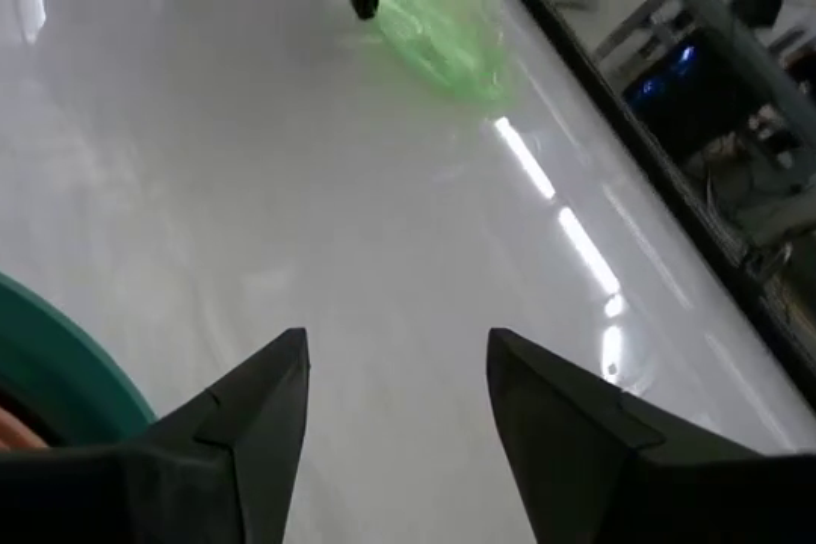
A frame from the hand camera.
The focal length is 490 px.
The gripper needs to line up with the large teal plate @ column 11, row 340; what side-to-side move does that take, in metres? 0.118 meters left
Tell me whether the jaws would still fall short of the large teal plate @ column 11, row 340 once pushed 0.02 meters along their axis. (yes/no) yes
